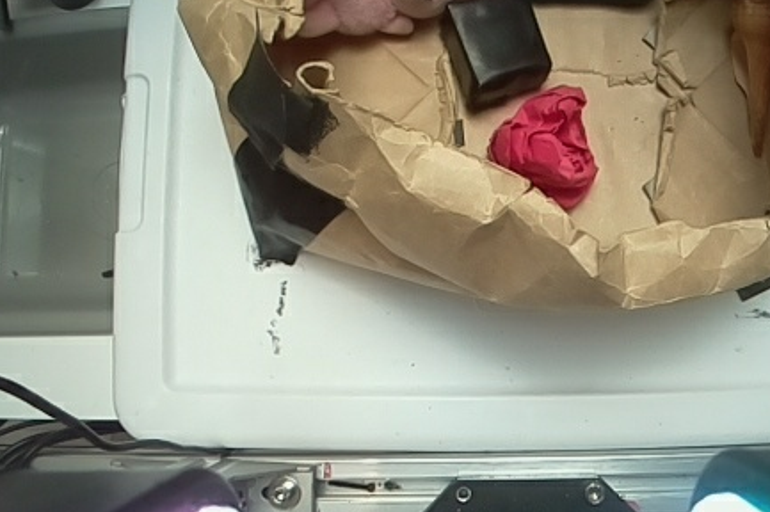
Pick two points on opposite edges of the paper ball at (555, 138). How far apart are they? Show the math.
Actual span ≈ 4.6 cm
Edges: (516, 112), (597, 166)
Apparent span = √((597 - 516)² + (166 - 112)²) = 97 px
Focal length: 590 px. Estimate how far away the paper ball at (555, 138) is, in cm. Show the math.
Distance = focal length · actual span / apparent span = 590 · 4.6 / 97 = 28.0 cm
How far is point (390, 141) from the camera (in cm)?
18.3
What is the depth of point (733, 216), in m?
0.289
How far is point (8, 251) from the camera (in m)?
0.295
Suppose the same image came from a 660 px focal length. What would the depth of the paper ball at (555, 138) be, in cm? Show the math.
Distance = focal length · actual span / apparent span = 660 · 4.6 / 97 = 31.3 cm
